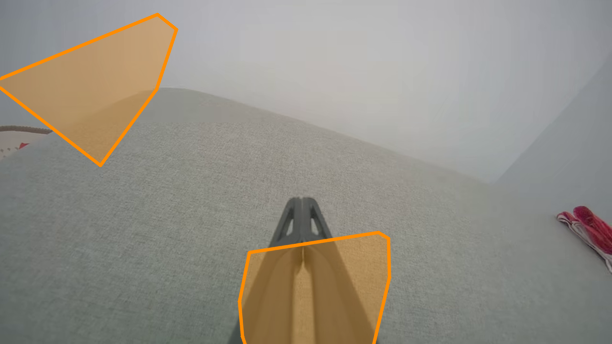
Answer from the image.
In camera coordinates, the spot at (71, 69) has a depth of 0.640 m.
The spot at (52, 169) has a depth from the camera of 0.215 m.
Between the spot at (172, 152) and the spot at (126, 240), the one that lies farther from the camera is the spot at (172, 152).
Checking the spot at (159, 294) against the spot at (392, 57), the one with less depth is the spot at (159, 294).
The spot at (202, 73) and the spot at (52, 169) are 0.486 m apart.
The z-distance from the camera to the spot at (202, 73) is 0.630 m.
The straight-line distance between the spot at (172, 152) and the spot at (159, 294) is 0.163 m.
